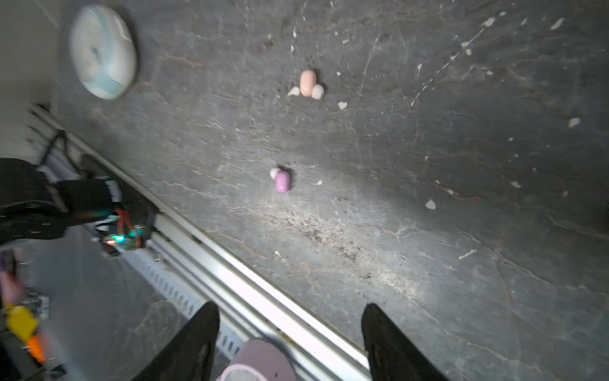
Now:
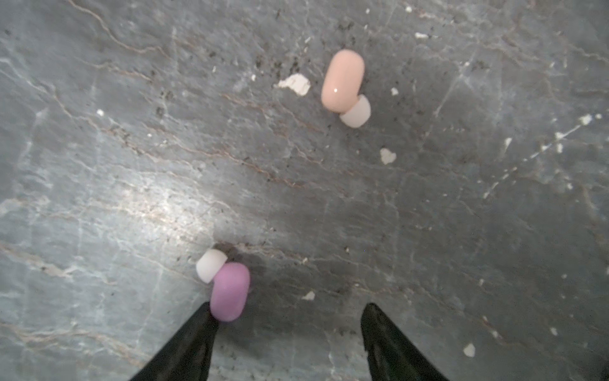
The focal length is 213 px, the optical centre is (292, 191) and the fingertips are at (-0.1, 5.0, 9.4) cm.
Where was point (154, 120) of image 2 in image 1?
[251, 126]
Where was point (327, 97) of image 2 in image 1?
[302, 92]
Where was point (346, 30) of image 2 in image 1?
[309, 59]
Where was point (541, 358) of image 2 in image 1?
[507, 207]
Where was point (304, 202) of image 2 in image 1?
[308, 139]
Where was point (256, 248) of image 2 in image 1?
[292, 164]
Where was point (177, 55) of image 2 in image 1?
[254, 100]
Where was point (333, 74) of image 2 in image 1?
[301, 82]
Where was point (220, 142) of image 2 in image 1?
[272, 126]
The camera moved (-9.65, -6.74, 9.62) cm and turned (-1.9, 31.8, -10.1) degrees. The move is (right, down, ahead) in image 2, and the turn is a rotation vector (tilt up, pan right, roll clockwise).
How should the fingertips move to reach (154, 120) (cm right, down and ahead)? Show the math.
Same point in image 1: (251, 126)
Lens distortion: small, but non-square pixels can throw off triangulation
Depth by eye ≈ 8.6 cm
Right of the camera ≈ -5.5 cm
Down from the camera ≈ -2.7 cm
From the fingertips = (right, down, depth) - fingertips = (-5.5, -2.7, 8.6) - (-0.1, 5.0, 9.4) = (-5.4, -7.7, -0.8) cm
Between the fingers? no
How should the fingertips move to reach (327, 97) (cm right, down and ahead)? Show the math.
Same point in image 1: (302, 92)
Lens distortion: small
Corrected for the turn = (302, 92) rotated by (1.9, -31.8, 10.1) degrees = (195, 63)
Shift in x = 195 - 327 = -132 px
Pixels from centre = 195 - 292 = -97 px
Depth = (focal length · move right - pixels from centre · move ahead) / shift = (213 · (-9.65) - (-97) · 9.62) / (-132) = (-2055.45 - (-933.14)) / (-132) = -1122.31 / (-132) = 8.5 cm
Right of the camera ≈ 1.4 cm
Down from the camera ≈ -3.5 cm
From the fingertips = (right, down, depth) - fingertips = (1.4, -3.5, 8.5) - (-0.1, 5.0, 9.4) = (1.5, -8.5, -0.9) cm
Between the fingers? no
